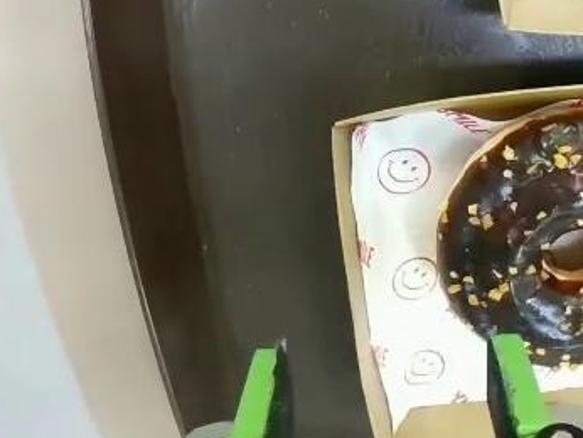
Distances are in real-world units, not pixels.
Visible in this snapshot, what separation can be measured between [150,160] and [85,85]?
0.140 ft

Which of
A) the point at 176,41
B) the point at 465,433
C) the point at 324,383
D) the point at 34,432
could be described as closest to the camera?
the point at 176,41

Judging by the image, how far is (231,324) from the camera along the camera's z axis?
0.846 ft

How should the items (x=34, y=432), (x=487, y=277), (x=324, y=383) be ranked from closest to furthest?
(x=487, y=277)
(x=324, y=383)
(x=34, y=432)

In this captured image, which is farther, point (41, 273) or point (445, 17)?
point (41, 273)

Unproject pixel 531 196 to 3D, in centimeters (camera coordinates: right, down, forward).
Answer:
(7.0, -0.6, 17.0)

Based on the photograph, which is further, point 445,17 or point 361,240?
point 361,240

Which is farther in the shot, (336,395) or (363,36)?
(336,395)

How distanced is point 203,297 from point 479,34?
0.490 feet

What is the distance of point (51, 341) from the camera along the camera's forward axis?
29.1cm

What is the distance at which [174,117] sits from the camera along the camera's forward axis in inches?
8.72

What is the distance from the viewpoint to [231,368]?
0.267 meters

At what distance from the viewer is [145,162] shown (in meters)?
0.219

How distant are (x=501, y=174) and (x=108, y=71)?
13.2 cm

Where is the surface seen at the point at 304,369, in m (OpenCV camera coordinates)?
(0.004, 0.066, 0.261)

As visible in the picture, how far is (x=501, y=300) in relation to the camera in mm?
185

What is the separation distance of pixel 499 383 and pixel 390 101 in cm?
11.2

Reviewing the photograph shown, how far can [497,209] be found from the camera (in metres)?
0.175

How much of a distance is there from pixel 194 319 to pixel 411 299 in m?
0.089

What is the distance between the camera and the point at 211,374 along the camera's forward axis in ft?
0.862

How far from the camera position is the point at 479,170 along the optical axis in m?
0.177

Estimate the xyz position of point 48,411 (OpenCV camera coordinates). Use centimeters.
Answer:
(-13.8, 10.7, 31.2)

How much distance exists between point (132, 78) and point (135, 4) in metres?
0.026
